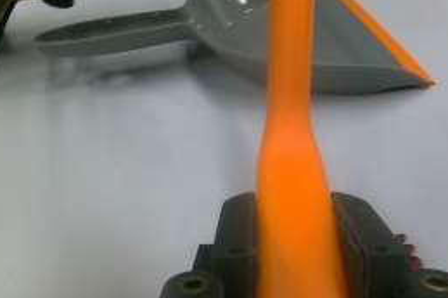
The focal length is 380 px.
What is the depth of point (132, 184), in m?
0.210
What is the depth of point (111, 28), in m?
0.254
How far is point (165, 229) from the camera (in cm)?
18.7
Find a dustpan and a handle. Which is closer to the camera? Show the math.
Dustpan: pixel (345, 51), depth ~ 27.8 cm
Handle: pixel (108, 35), depth ~ 24.8 cm
Depths: 24.8 < 27.8
Closer to the camera: handle
